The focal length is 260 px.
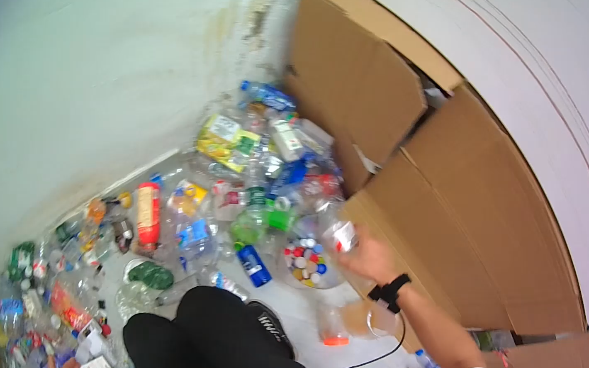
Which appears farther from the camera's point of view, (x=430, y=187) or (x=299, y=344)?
(x=299, y=344)

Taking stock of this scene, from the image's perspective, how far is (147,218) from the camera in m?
0.71

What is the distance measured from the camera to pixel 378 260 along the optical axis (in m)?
0.45

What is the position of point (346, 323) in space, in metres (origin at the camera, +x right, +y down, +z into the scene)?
(0.181, 0.500, 0.802)

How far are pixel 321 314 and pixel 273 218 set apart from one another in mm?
387

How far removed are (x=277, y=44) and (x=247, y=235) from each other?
2.079 feet

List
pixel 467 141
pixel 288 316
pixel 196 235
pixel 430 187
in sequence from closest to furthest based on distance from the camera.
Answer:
pixel 467 141 → pixel 430 187 → pixel 196 235 → pixel 288 316

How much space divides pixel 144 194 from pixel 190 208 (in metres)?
0.17

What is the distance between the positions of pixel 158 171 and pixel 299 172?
55.1cm

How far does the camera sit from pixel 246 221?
80.6cm

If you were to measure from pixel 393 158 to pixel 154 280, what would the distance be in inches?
32.13

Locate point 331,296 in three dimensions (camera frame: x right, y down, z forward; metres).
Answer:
(0.131, 0.405, 0.848)

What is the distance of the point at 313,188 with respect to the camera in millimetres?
737

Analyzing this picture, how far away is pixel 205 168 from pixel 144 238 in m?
0.31

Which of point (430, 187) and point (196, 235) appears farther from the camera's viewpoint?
point (196, 235)

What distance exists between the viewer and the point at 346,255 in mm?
500

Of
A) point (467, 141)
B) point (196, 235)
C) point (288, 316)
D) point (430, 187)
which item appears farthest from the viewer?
point (288, 316)

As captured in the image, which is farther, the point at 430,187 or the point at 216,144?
the point at 216,144

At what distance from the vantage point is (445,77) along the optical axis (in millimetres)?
392

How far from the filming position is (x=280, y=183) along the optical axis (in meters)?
0.80

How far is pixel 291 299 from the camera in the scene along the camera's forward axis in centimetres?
81.9

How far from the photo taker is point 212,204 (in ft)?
2.75

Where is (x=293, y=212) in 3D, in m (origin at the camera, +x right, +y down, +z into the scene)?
(-0.005, 0.086, 0.765)
